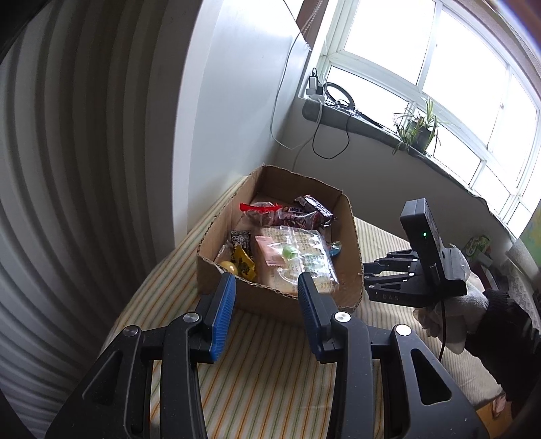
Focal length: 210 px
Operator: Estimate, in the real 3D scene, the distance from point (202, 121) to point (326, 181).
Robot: Around 66.5 cm, point to point.
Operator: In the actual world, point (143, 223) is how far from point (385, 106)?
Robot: approx 161.1 cm
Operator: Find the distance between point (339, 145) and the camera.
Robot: About 71.2 cm.
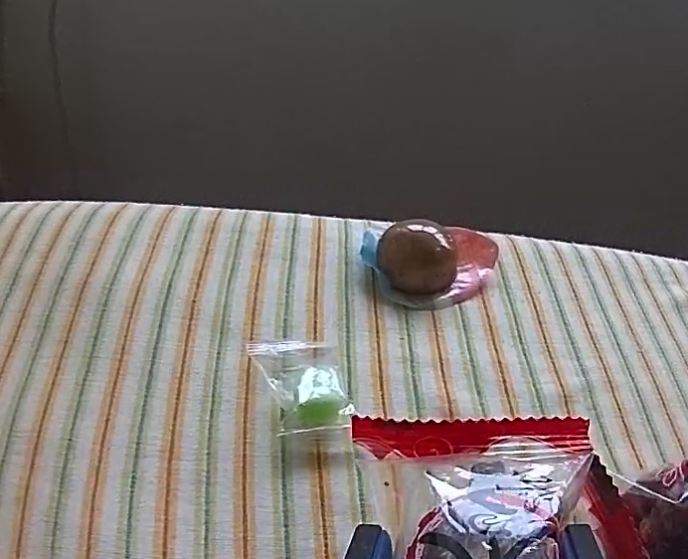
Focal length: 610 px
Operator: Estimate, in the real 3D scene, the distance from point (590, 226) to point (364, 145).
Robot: Around 29.8 cm, point to point.
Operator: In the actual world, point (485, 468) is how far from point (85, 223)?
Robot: approx 16.5 cm
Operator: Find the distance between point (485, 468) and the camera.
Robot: About 12.1 cm.
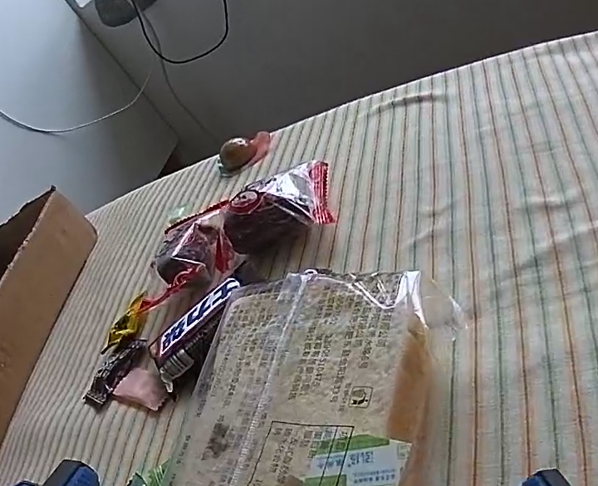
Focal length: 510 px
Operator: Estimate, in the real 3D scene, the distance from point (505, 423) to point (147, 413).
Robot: Around 18.3 cm, point to point.
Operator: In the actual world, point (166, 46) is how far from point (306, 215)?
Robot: approx 63.9 cm
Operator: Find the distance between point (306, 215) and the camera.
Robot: About 27.6 cm.
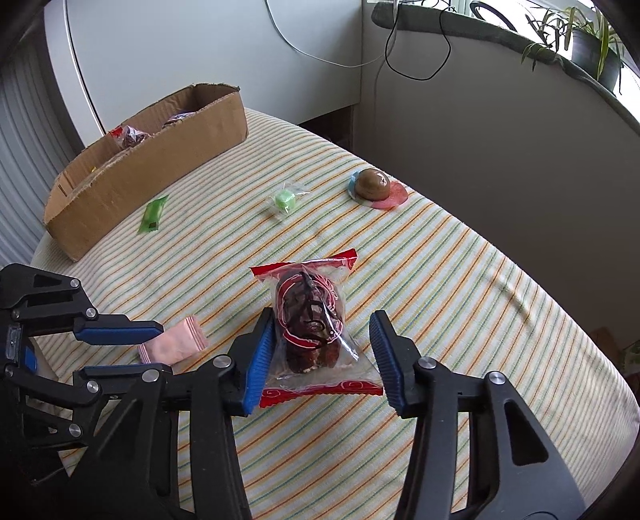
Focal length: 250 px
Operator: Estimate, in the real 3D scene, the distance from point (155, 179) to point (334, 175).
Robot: Around 17.9 cm, point to point.
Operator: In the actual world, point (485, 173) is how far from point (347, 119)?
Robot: approx 43.7 cm
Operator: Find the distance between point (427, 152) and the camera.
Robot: About 53.8 cm.
